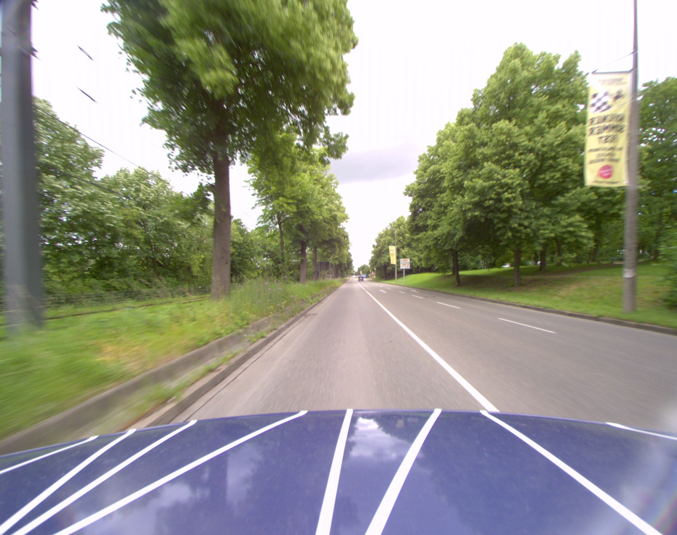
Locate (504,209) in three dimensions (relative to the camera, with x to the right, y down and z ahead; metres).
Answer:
(9.34, -3.23, 14.35)

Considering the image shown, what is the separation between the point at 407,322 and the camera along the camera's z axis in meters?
8.83

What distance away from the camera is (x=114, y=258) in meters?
23.2

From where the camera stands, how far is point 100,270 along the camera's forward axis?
22.9 metres

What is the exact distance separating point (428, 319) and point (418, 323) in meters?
0.84

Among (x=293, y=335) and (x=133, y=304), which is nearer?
(x=293, y=335)

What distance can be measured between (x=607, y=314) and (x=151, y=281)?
32980 millimetres

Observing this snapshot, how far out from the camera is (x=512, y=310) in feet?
37.2

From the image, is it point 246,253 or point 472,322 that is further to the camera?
point 246,253

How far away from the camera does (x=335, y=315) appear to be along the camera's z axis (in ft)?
37.0

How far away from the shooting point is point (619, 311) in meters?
9.25

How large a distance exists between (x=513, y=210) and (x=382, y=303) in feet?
28.8

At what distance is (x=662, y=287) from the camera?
8.66 metres

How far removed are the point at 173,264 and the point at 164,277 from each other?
7056mm

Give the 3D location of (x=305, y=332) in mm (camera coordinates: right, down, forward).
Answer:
(-1011, 2029, 8073)

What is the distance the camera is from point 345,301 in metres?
17.5

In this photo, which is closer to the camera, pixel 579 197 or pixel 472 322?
pixel 472 322

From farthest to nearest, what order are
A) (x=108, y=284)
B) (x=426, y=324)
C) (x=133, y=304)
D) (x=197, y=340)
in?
(x=108, y=284)
(x=133, y=304)
(x=426, y=324)
(x=197, y=340)

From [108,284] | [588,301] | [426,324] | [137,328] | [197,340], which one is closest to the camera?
[197,340]

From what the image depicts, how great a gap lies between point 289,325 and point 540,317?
30.1ft

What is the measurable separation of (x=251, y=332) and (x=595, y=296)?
14.9 meters

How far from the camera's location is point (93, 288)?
67.9 feet

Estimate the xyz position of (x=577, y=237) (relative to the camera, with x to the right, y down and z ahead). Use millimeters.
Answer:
(12733, -1592, 13345)
